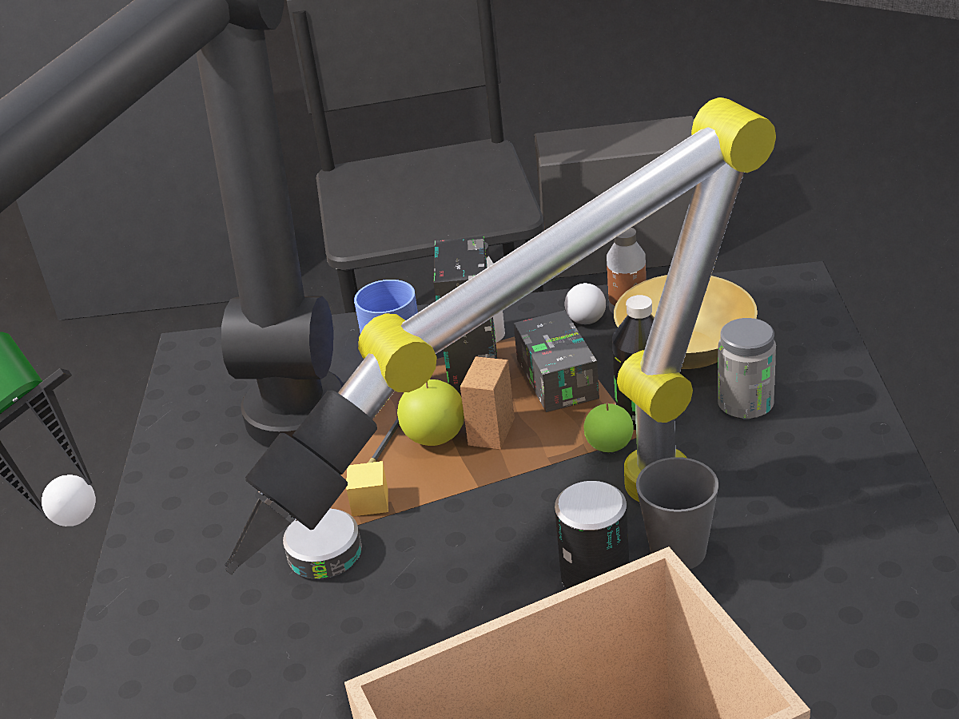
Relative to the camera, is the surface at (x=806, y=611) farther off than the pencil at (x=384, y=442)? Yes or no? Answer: No.
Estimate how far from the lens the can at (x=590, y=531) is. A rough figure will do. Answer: 131 cm.
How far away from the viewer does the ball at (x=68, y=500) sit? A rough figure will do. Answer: 106 cm.
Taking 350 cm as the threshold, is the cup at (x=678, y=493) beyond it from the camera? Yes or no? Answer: No.
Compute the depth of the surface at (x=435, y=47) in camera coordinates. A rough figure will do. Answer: 272 cm.
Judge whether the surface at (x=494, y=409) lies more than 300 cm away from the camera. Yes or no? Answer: No.
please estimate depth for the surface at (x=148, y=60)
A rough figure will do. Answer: 129 cm.
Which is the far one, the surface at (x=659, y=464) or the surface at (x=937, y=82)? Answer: The surface at (x=937, y=82).
